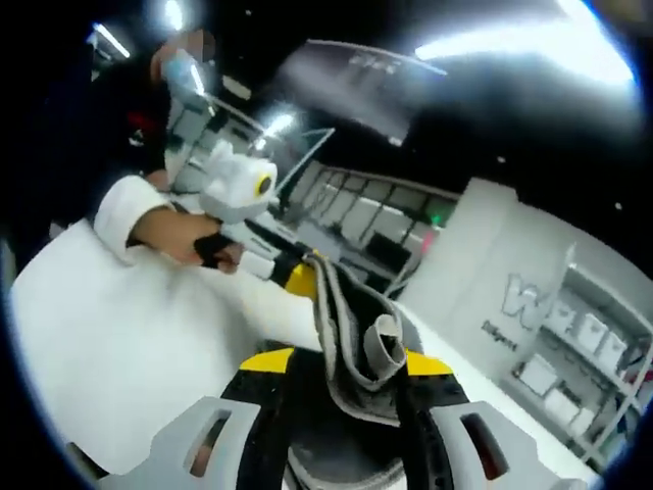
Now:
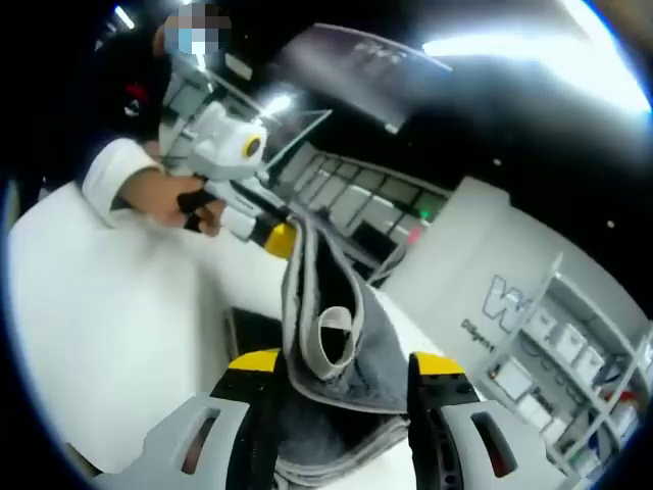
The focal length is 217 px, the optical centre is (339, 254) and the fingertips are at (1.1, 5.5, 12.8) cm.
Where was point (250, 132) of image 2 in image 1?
[260, 171]
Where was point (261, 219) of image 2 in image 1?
[279, 261]
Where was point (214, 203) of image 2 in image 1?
[232, 247]
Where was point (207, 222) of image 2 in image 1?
[226, 262]
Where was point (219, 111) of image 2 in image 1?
[227, 150]
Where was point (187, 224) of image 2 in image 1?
[205, 262]
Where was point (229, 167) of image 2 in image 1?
[242, 208]
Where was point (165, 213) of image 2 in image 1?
[182, 252]
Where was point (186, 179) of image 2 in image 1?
[200, 219]
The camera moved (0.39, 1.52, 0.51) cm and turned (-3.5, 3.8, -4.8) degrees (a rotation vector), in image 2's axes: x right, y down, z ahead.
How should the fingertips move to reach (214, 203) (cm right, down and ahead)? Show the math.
Same point in image 1: (232, 247)
Lens distortion: too large to triangulate
Estimated depth ≈ 18.0 cm
Right of the camera ≈ -12.0 cm
Down from the camera ≈ -4.9 cm
From the fingertips = (right, down, depth) - fingertips = (-12.0, -4.9, 18.0) - (1.1, 5.5, 12.8) = (-13.1, -10.4, 5.2) cm
Between the fingers? no
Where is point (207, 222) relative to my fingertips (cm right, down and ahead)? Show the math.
Same point in image 1: (226, 262)
Lens distortion: too large to triangulate
Estimated depth ≈ 22.3 cm
Right of the camera ≈ -15.8 cm
Down from the camera ≈ -3.9 cm
From the fingertips = (right, down, depth) - fingertips = (-15.8, -3.9, 22.3) - (1.1, 5.5, 12.8) = (-16.9, -9.4, 9.5) cm
Between the fingers? no
